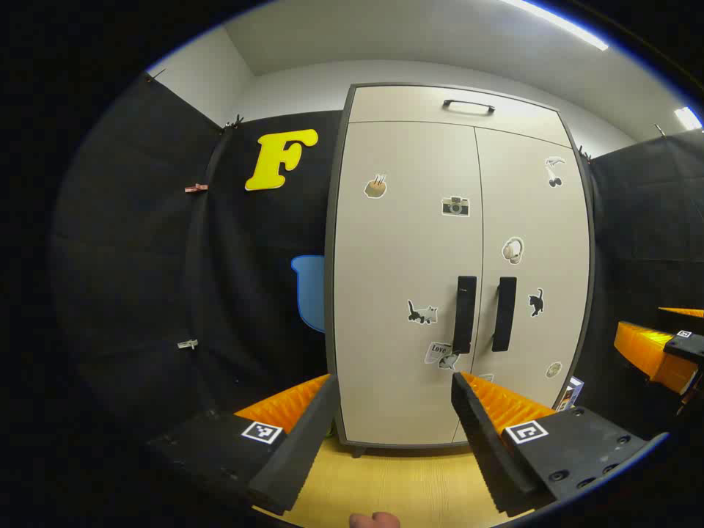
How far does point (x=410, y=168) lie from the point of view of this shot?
Roughly 15.4 inches.

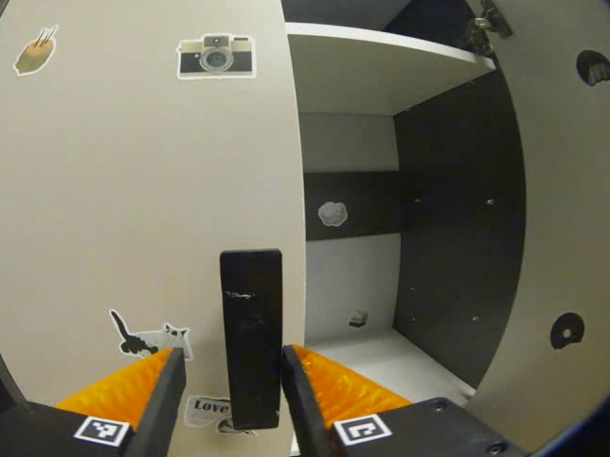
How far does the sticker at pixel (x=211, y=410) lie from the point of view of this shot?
Roughly 7.7 inches.

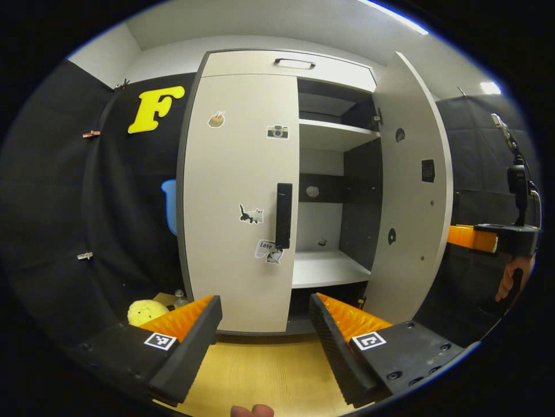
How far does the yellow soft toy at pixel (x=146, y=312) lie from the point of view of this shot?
Roughly 18.3 inches.

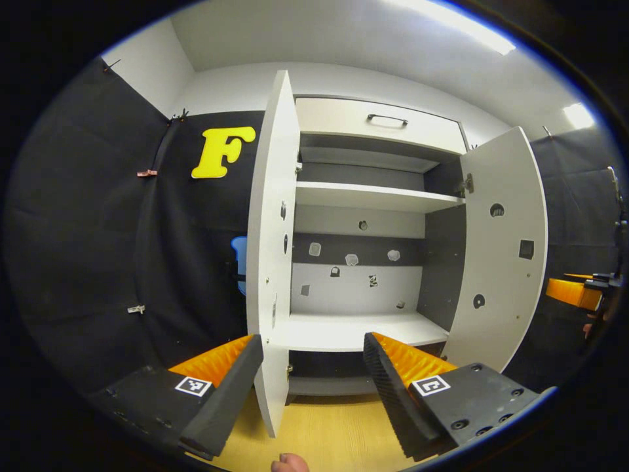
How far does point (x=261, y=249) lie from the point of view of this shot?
Roughly 8.9 inches.

